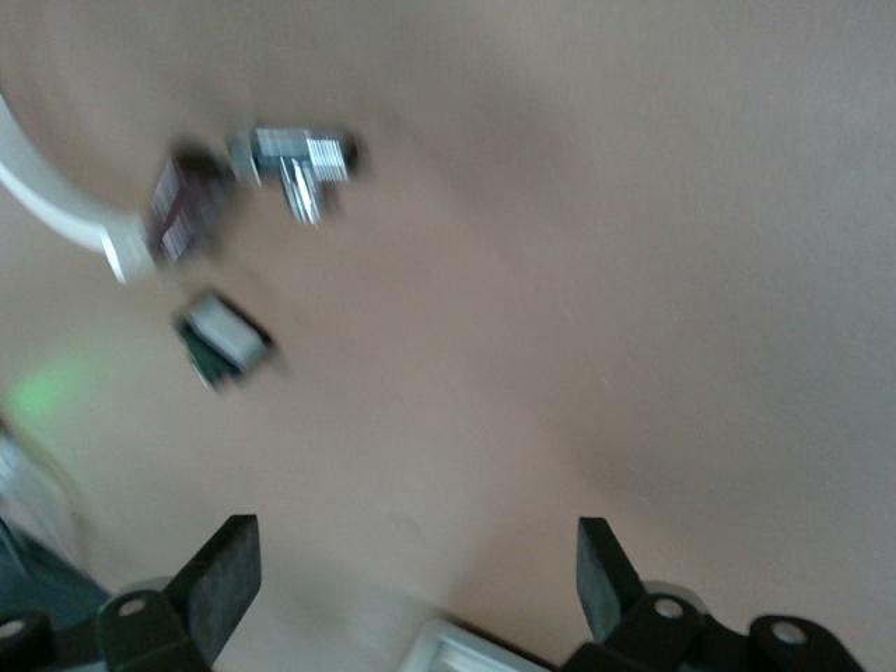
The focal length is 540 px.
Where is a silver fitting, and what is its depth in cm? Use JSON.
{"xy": [297, 160], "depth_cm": 24.1}
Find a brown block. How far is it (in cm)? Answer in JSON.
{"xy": [184, 210], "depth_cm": 27.0}
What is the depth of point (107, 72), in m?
0.270
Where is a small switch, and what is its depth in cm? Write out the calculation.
Location: (226, 338)
Opposite edges: (195, 364), (245, 314)
Size in the image = sqrt((245 - 195)**2 + (364 - 314)**2) = 71 px
Real size ~ 4.3 cm
Distance from the camera = focal length * real size / size in the image = 540 * 4.3 / 71 = 32.7 cm
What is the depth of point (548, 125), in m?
0.218
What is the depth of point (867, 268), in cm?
20.9
